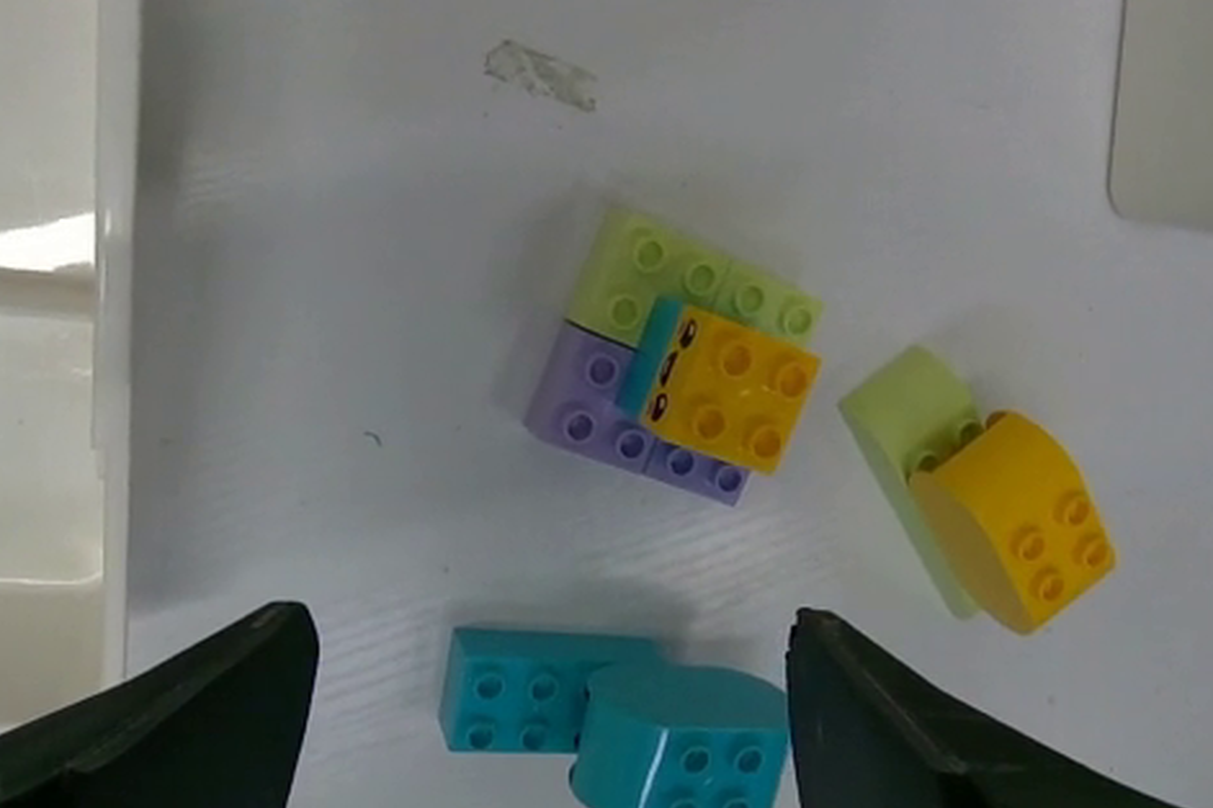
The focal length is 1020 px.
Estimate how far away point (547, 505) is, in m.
0.298
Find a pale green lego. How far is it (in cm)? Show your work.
Pixel: (639, 261)
Endpoints: (624, 343), (673, 229)
Size in pixels = √((673 − 624)² + (343 − 229)²) = 124 px
True size ≈ 3.2 cm
Distance = focal length × true size / size in pixels = 1020 × 3.2 / 124 = 26.3 cm
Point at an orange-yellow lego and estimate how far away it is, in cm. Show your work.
Pixel: (1013, 518)
Endpoints: (964, 449), (1072, 599)
Size in pixels = √((1072 − 964)² + (599 − 449)²) = 185 px
True size ≈ 5.4 cm
Distance = focal length × true size / size in pixels = 1020 × 5.4 / 185 = 29.8 cm
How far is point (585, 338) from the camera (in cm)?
26.8
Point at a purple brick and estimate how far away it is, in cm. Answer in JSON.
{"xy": [691, 474], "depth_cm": 28.8}
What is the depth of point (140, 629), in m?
0.276
